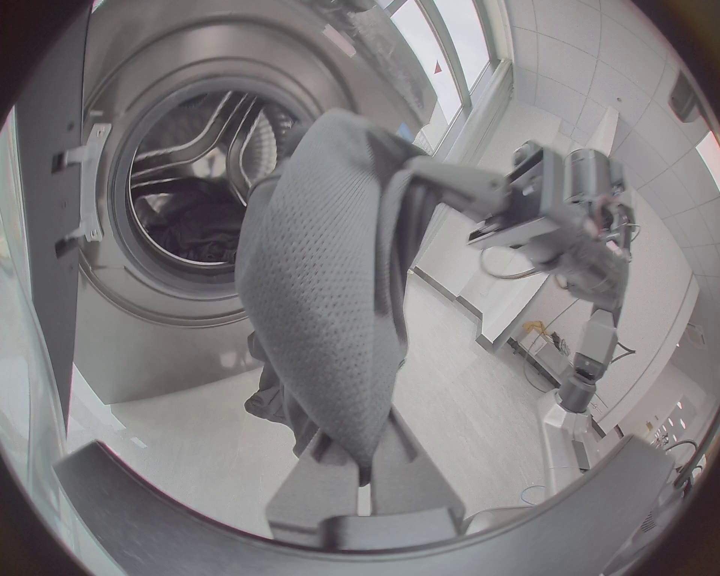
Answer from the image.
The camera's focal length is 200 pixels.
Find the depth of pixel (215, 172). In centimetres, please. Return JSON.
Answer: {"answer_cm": 36}
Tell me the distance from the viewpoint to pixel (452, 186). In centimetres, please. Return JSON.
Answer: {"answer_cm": 11}
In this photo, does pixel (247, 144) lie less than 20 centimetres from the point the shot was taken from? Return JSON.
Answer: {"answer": false}
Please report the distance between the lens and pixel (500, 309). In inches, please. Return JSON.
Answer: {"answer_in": 64}
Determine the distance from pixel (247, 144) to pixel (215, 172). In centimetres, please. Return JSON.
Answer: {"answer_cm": 11}
